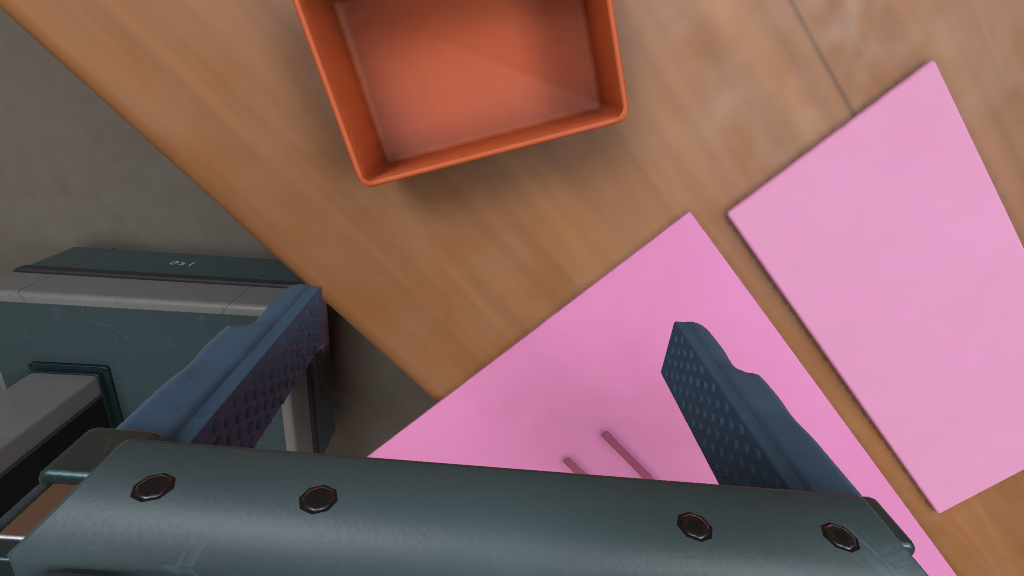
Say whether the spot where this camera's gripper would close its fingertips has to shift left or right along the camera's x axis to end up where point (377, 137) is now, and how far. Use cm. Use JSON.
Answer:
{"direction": "left", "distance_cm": 7.0}

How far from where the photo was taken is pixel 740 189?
300 millimetres

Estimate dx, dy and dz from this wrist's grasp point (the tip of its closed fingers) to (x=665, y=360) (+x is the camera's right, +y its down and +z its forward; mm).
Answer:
(55, 10, 3)

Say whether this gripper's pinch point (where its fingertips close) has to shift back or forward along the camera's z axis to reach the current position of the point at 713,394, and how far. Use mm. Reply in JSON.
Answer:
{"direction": "back", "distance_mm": 32}

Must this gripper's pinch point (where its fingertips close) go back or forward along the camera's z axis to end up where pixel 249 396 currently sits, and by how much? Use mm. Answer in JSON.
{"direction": "back", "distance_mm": 52}

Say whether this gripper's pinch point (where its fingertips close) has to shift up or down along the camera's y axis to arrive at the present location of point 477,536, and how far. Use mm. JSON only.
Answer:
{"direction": "down", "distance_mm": 17}

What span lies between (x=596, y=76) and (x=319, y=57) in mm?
139

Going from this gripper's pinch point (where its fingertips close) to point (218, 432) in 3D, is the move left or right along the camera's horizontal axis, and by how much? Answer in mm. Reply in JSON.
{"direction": "left", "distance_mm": 53}

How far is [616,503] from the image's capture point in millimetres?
71

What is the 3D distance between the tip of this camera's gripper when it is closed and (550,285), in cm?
16.1

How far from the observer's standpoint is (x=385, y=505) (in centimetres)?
6.6

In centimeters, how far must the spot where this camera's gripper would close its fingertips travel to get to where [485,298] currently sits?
16.1

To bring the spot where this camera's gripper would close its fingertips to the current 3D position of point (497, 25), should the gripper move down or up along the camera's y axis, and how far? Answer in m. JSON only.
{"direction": "up", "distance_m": 0.149}

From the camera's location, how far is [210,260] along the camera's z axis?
3.332 ft

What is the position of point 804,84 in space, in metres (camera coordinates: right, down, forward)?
(0.161, -0.112, 0.278)

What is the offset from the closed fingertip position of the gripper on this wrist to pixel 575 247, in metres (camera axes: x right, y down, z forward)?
(0.043, -0.039, 0.148)

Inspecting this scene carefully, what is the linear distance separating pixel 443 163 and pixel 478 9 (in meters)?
0.088

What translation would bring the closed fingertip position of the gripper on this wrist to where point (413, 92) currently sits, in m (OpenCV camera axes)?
(-0.049, -0.119, 0.110)

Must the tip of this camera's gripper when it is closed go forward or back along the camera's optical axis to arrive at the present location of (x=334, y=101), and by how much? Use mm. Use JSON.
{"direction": "forward", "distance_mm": 62}

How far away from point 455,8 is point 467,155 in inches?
3.30
